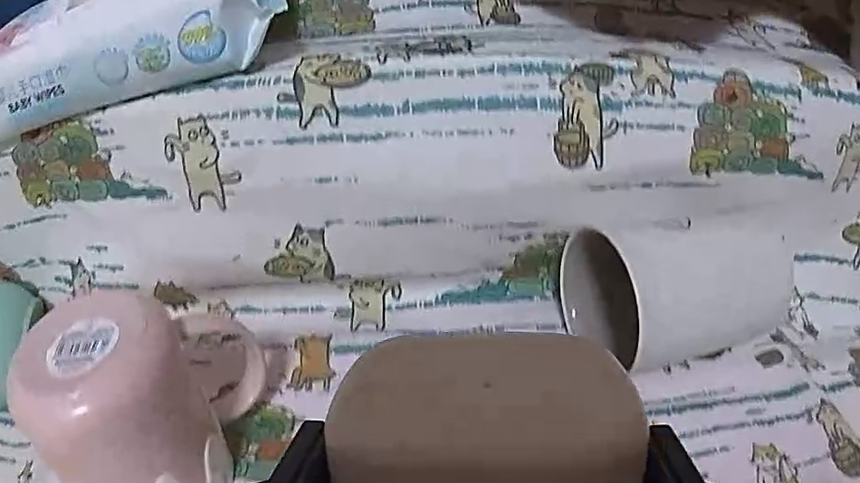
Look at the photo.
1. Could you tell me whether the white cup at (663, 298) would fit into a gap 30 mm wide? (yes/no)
no
